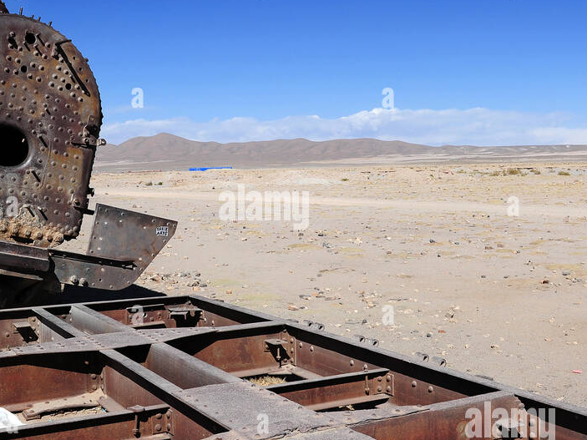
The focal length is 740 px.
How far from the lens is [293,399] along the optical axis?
15.4 feet

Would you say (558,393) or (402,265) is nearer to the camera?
(558,393)

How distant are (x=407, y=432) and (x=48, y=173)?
5.22 meters

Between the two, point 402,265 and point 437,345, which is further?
point 402,265

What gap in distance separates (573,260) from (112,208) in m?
9.41

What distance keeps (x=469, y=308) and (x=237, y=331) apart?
4.78 meters

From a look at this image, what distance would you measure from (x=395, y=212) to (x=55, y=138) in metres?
18.3

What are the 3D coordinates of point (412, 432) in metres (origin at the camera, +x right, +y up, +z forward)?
(0.58, -1.05, 3.64)

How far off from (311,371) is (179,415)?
1.82m

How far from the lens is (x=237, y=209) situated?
92.3ft

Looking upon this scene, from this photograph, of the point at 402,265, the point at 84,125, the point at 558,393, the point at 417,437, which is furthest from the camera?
the point at 402,265

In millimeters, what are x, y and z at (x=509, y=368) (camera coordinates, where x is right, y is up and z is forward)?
(2018, -1392, 6975)

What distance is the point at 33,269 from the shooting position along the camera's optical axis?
6794 millimetres

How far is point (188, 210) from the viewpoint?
28080 millimetres

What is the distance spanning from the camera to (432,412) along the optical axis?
12.2ft

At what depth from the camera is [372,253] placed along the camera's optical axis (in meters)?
15.1

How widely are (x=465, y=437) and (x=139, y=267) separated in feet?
14.3

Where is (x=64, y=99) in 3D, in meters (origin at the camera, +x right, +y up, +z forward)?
(-2.36, 1.24, 7.62)

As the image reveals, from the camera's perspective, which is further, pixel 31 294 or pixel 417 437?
pixel 31 294

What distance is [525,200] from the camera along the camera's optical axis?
2863cm

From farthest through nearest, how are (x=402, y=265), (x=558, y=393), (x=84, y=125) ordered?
1. (x=402, y=265)
2. (x=84, y=125)
3. (x=558, y=393)

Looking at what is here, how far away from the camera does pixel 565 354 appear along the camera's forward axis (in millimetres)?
7470

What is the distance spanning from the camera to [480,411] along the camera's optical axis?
3874mm
